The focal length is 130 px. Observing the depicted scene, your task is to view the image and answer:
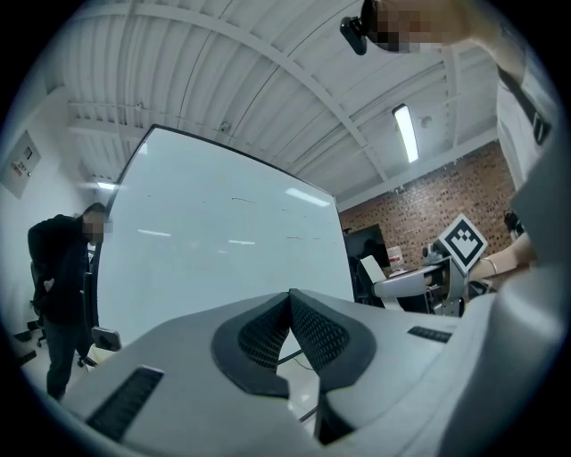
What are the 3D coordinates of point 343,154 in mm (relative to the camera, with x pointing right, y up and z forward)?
(938, 1218, 1971)

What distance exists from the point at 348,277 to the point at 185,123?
232.5 cm

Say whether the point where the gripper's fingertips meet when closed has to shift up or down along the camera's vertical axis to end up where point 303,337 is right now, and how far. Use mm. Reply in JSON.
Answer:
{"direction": "down", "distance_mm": 26}

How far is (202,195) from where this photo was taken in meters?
0.409

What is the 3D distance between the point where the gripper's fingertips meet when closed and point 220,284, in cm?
34.2

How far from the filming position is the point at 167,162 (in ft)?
1.143

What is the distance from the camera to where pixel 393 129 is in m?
1.444

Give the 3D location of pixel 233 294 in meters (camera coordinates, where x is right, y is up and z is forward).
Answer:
(-0.162, -0.204, 0.371)

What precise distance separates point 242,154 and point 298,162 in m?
1.739

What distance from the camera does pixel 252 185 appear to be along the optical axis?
1.858 ft

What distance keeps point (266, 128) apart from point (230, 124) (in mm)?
446

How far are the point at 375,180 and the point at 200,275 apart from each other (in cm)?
347.5

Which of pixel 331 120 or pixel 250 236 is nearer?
pixel 250 236

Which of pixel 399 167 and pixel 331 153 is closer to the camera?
pixel 331 153

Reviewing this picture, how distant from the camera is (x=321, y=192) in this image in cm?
96.0

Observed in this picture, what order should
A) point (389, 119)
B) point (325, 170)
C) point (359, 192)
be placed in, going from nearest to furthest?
1. point (389, 119)
2. point (325, 170)
3. point (359, 192)

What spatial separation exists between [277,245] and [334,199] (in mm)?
746

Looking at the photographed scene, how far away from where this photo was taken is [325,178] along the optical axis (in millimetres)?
2517

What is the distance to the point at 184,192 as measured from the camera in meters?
0.368

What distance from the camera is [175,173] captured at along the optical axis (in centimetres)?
36.1

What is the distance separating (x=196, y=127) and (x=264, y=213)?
1716 mm

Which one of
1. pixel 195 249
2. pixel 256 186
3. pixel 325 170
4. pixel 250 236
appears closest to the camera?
pixel 195 249

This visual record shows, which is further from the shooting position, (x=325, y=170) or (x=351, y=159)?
(x=325, y=170)

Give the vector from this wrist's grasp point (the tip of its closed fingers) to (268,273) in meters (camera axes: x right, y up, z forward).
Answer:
(-0.071, -0.113, 0.365)

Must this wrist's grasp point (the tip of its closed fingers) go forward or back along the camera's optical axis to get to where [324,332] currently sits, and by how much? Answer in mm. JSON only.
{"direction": "back", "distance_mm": 44}

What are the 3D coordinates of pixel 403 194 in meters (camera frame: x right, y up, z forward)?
(2.612, 0.763, 2.391)

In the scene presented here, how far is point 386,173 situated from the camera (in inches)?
95.22
